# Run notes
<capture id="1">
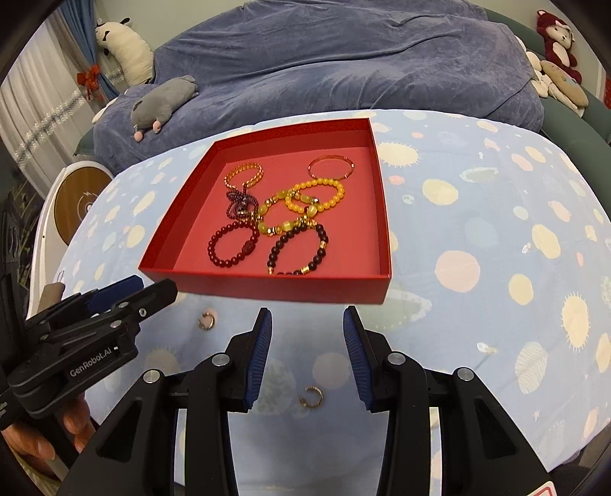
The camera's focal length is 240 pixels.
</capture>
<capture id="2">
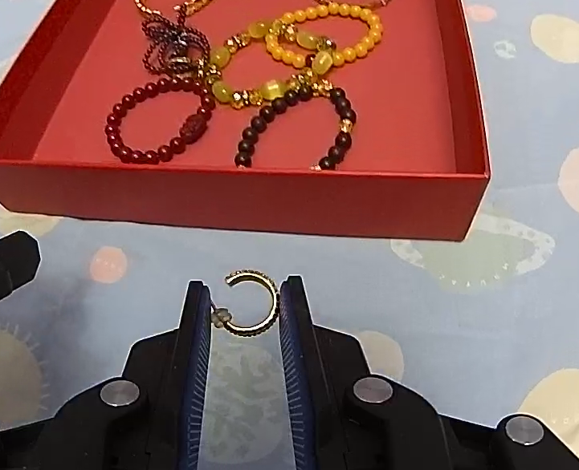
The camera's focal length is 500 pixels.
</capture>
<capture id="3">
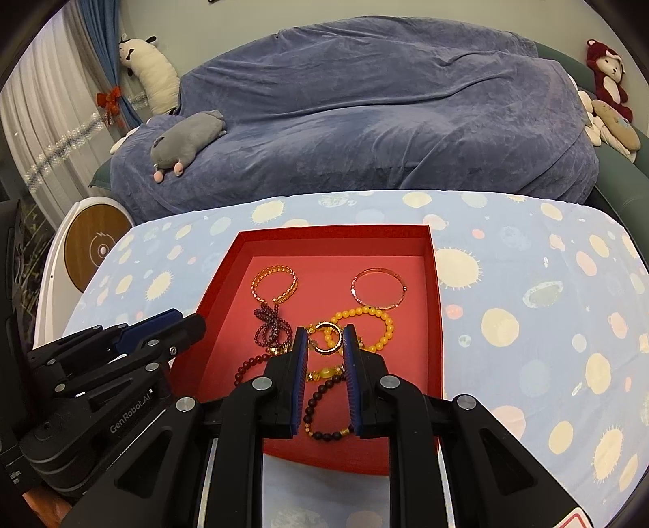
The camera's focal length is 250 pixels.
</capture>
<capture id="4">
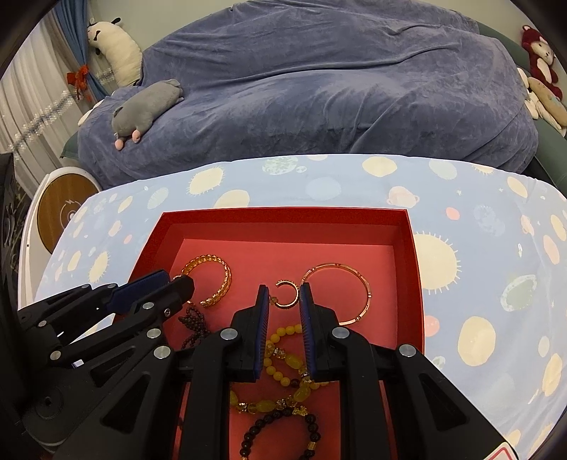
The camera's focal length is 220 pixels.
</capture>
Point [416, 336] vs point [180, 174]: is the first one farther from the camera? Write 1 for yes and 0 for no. 0
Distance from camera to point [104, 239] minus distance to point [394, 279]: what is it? 130 millimeters
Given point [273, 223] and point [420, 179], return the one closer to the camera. point [273, 223]
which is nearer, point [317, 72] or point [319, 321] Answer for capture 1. point [319, 321]
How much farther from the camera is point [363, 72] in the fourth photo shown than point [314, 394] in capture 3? 470 millimeters
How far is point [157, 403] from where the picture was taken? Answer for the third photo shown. 71 millimeters
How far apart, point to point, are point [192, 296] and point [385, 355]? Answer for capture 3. 275 millimeters
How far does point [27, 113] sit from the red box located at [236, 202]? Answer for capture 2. 151 millimeters
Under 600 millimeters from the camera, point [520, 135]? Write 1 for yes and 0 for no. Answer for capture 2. 1
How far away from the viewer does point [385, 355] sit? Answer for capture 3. 224 millimeters
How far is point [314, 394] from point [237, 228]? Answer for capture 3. 312 millimeters
